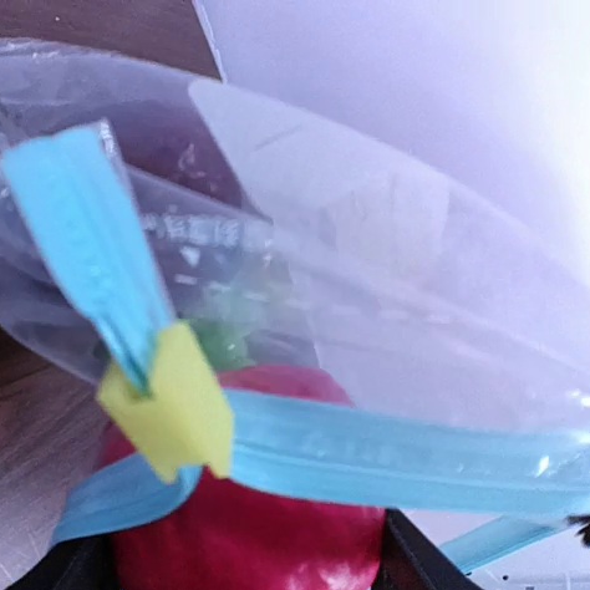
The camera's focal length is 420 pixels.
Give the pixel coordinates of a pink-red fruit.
<249, 535>
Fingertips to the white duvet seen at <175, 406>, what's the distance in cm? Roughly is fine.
White duvet not found
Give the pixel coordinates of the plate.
Plate not visible
